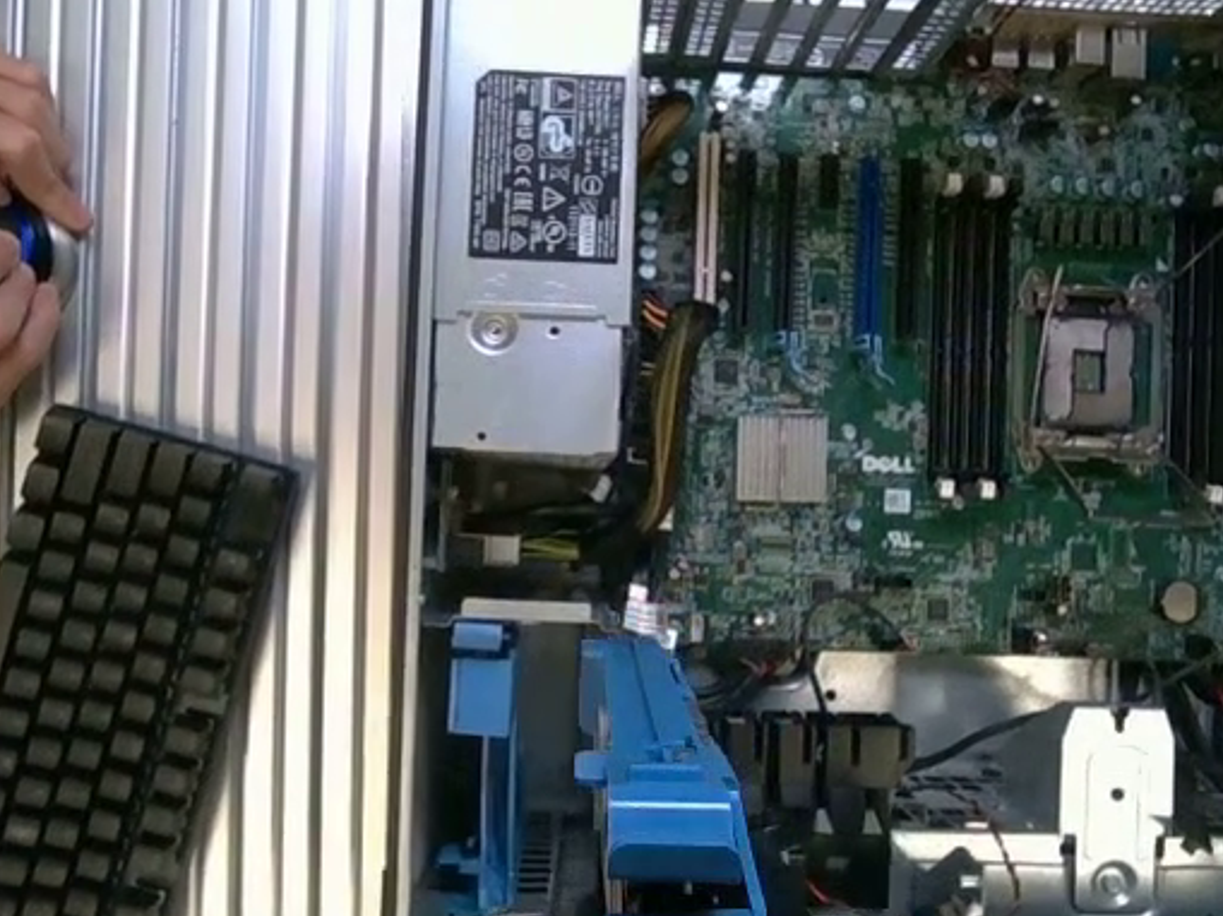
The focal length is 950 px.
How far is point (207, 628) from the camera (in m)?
0.445
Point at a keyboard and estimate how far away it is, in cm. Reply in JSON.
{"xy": [116, 643], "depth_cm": 44.4}
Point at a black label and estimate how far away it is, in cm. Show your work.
Location: (549, 131)
Endpoints: (543, 261), (551, 76)
Apparent size = √((551 − 543)² + (261 − 76)²) = 185 px
Actual size ≈ 6.3 cm
Distance from the camera = focal length × actual size ÷ apparent size = 950 × 6.3 ÷ 185 = 32.4 cm
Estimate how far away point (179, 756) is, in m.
0.448
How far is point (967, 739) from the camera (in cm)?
44.8
